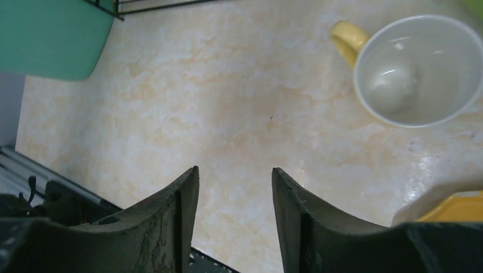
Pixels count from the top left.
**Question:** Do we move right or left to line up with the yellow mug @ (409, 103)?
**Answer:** I'm going with right.

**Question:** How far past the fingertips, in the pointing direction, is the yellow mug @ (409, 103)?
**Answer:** Roughly 0.116 metres.

